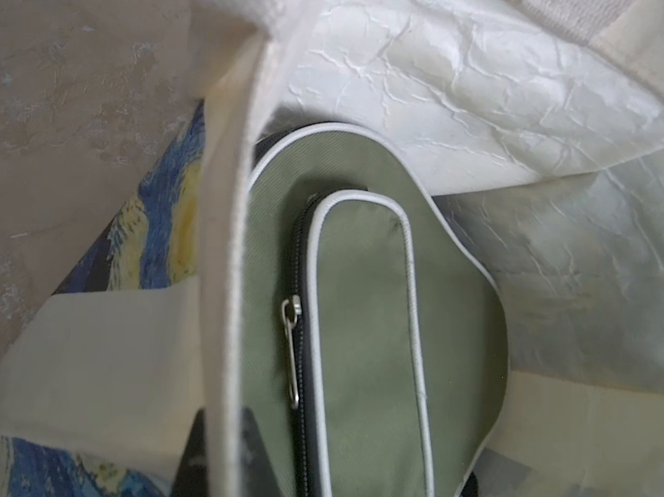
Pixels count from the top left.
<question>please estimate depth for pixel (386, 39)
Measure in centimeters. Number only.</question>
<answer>17</answer>
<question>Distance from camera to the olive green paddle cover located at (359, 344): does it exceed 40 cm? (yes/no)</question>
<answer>no</answer>
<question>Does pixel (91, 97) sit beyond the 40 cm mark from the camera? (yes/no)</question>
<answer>no</answer>
